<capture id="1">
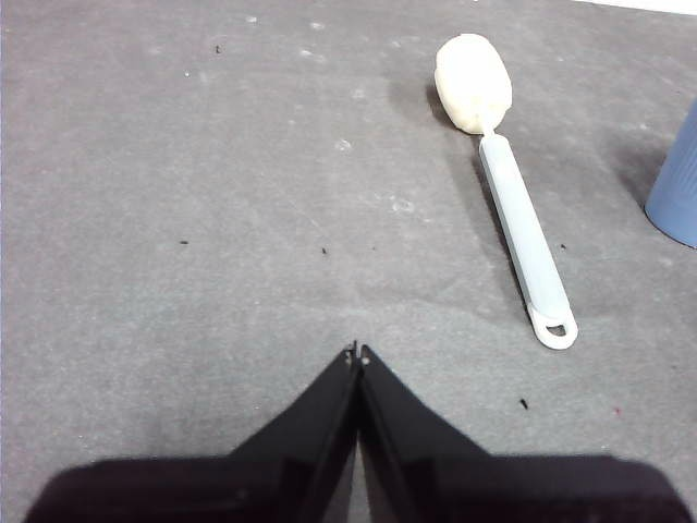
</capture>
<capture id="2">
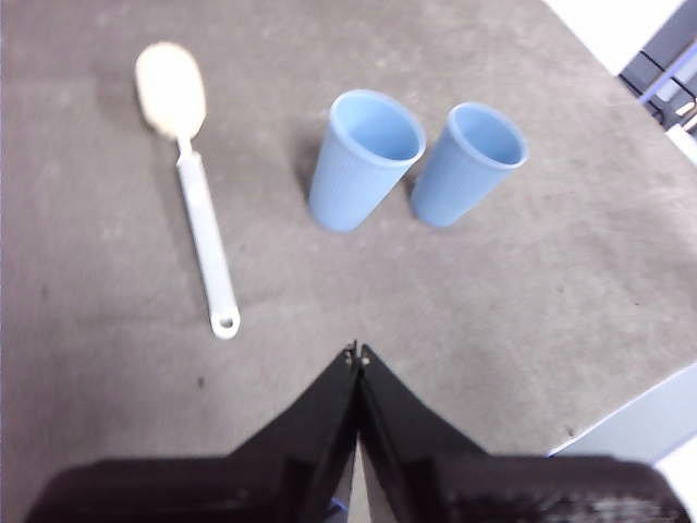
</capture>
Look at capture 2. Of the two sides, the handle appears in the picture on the left.
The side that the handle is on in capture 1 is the right.
